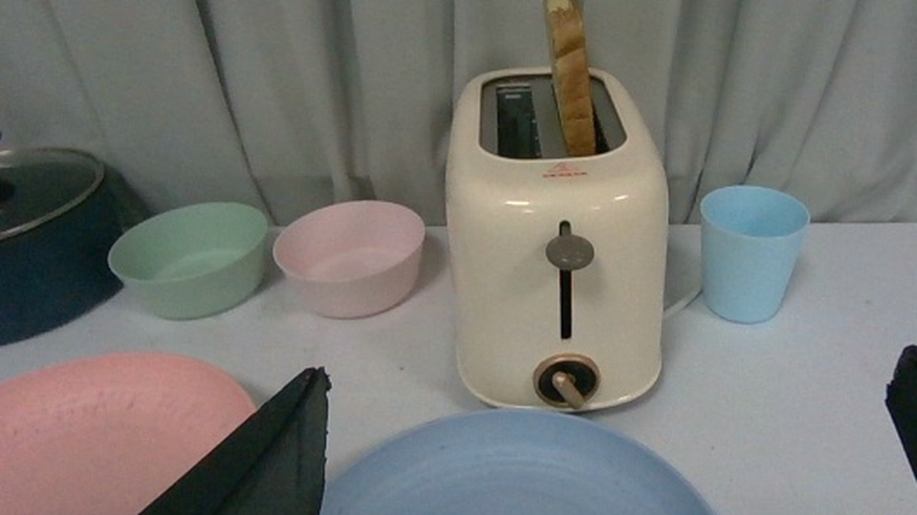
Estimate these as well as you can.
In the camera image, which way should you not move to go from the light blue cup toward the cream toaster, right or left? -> Right
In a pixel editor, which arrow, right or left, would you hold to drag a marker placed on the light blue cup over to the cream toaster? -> Left
